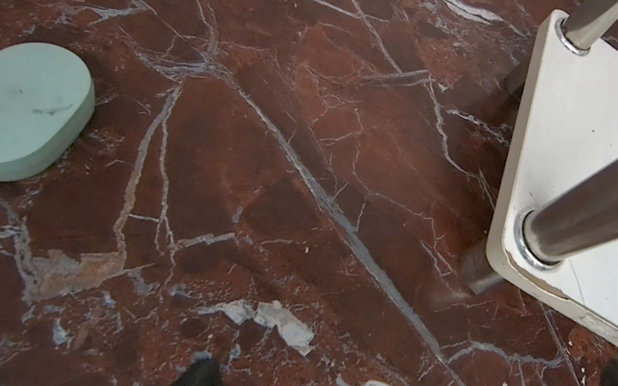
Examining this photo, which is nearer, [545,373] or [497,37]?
[545,373]

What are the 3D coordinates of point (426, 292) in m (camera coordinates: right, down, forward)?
(0.068, 0.053, 0.256)

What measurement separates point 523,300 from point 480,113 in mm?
129

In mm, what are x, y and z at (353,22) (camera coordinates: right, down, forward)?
(32, -116, 315)

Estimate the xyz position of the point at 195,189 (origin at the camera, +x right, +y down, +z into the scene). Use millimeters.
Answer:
(-55, -3, 249)

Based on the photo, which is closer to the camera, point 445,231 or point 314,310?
point 314,310

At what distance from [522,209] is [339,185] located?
10.6cm

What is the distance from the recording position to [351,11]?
1.045 feet

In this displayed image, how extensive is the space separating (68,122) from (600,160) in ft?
0.909

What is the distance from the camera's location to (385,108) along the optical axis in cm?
29.5

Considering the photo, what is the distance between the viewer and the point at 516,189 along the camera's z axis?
0.214 m

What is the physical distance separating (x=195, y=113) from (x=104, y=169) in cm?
5.0

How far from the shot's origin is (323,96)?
0.287 metres

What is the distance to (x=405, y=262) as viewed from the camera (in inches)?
10.21

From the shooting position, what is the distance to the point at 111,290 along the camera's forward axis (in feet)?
0.741

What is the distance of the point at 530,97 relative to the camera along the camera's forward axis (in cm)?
24.4

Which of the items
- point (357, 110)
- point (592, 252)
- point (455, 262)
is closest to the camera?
point (592, 252)

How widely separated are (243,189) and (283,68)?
0.081m

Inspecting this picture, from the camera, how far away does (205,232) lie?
0.242 m

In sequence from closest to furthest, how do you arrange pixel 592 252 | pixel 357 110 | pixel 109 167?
pixel 592 252 → pixel 109 167 → pixel 357 110

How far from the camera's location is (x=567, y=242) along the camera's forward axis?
0.600 feet

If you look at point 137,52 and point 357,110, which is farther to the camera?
point 357,110

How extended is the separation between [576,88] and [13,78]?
0.978 ft
